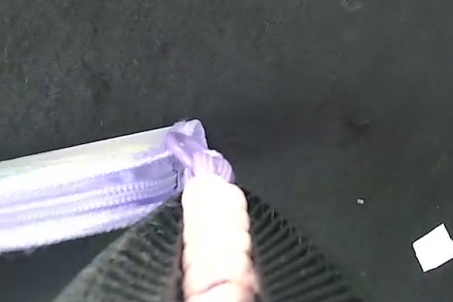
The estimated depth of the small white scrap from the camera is 10.4 inches.
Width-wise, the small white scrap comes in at 1.0 inches.
